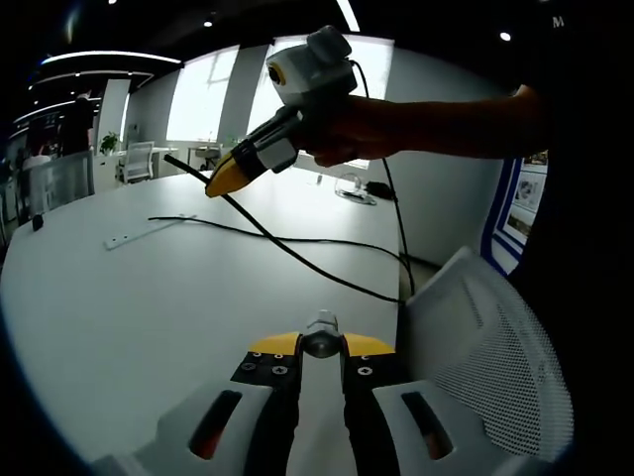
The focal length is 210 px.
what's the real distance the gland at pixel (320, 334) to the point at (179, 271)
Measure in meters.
roughly 0.326 m
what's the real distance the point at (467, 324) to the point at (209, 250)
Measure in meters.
roughly 0.484 m
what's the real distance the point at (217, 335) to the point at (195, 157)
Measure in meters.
roughly 3.701 m
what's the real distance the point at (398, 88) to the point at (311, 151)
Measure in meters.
roughly 2.604 m
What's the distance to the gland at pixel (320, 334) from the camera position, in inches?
The camera is 4.4 in from the gland at pixel (320, 334).
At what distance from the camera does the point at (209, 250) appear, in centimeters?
Somewhere near 40.2 cm.
